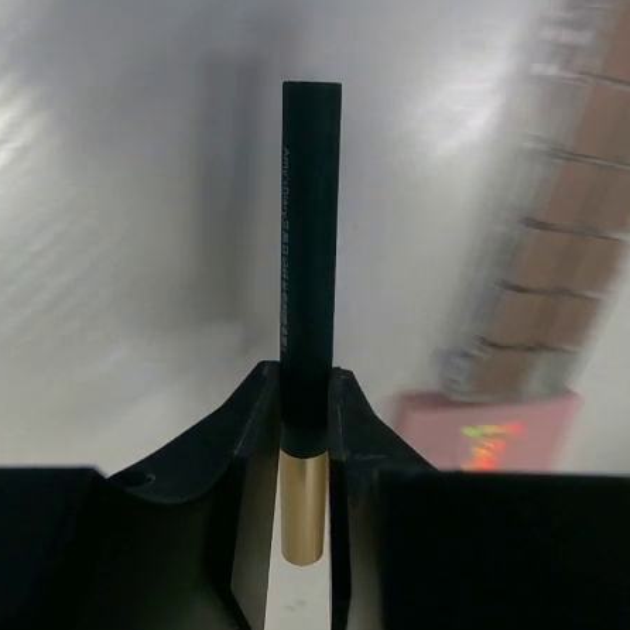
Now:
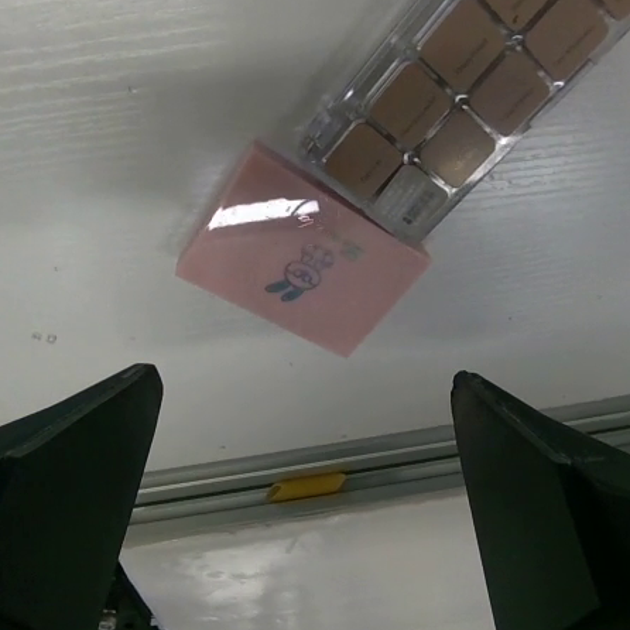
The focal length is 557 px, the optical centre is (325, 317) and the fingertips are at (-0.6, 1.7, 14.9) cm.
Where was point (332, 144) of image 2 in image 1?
[472, 375]
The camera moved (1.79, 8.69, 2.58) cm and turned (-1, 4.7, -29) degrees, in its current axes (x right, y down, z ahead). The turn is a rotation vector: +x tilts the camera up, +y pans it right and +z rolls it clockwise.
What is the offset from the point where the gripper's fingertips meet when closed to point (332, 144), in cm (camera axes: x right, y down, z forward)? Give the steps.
Match in image 1: (472, 375)
Lens distortion: small
Corrected for the turn = (472, 375) rotated by (1, -4.7, 29) degrees = (383, 416)
Disparity in y = 416 - 144 = 272 px
Pixels from centre = 416 - 317 = 99 px
Depth = (focal length * move down - pixels from centre * move ahead) / disparity = (557 * 8.69 - 99 * 2.58) / 272 = (4840.33 - 255.42) / 272 = 4584.91 / 272 = 16.9 cm
Right of the camera = (x - centre x) * depth / focal length = (332 - 325) * 16.9 / 557 = 0.2 cm
Down from the camera = (y - centre y) * depth / focal length = (144 - 317) * 16.9 / 557 = -5.2 cm
From the fingertips = (right, down, depth) - fingertips = (0.2, -5.2, 16.9) - (-0.6, 1.7, 14.9) = (0.8, -6.9, 2.0) cm
Between the fingers? no
